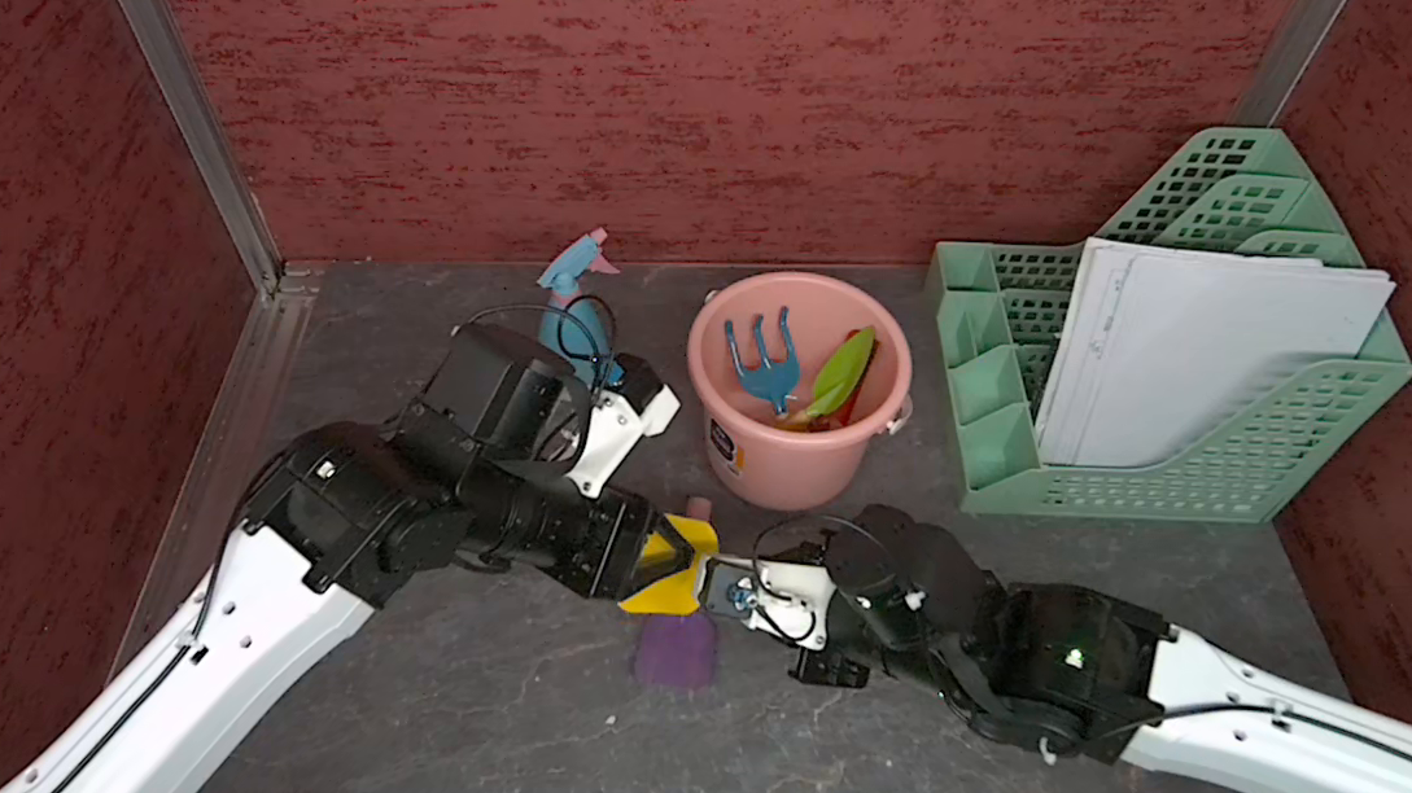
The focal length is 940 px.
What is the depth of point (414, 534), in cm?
45.0
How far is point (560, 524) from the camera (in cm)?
55.9
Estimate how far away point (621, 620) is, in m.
0.927
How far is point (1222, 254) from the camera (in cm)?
84.8
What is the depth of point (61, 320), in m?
0.857
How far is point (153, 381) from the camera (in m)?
1.022
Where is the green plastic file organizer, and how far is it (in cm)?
(1004, 307), 108.6 cm
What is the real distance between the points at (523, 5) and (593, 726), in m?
0.716
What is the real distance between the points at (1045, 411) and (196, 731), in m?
0.811
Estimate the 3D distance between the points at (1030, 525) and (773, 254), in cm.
47.8
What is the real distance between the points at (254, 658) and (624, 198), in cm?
84.4
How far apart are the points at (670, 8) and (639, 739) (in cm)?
72.2
